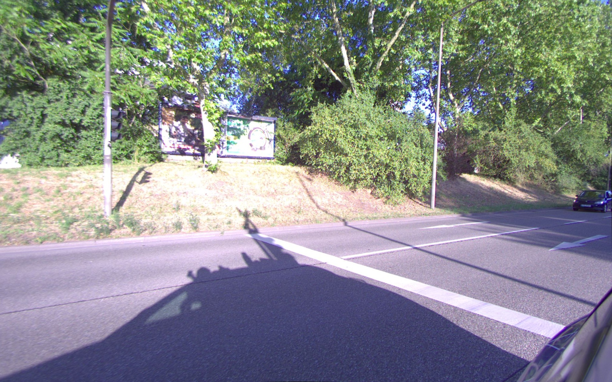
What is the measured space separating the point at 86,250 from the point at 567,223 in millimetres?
16651

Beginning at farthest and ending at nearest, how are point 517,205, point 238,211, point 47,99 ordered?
point 517,205 > point 47,99 > point 238,211

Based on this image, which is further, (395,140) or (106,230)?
(395,140)

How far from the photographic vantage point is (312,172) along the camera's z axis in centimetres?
1853

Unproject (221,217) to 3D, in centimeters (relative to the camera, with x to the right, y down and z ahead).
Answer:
(-255, 92, 1001)

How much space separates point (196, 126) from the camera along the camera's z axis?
64.5 ft

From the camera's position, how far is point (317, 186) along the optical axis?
16.9m

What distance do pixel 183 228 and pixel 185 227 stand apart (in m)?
0.09

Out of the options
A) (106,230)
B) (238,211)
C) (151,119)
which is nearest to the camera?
(106,230)

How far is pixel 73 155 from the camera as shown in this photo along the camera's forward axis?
1583 cm

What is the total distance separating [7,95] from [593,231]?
975 inches

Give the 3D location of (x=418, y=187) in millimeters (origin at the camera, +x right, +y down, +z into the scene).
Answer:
(6230, 14, 16934)

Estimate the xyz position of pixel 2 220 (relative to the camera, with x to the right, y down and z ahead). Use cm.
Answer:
(-727, 77, 769)

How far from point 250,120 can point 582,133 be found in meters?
35.4

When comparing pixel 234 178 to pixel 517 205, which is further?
pixel 517 205

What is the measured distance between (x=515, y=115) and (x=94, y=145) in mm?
42244

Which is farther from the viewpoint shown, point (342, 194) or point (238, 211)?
point (342, 194)

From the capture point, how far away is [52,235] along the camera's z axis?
7044mm

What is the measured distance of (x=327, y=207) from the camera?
14.3 metres

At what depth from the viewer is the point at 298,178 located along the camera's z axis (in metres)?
17.1

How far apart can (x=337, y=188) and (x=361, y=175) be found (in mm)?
1549

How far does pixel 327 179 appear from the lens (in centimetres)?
1797

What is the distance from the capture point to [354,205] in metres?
15.6
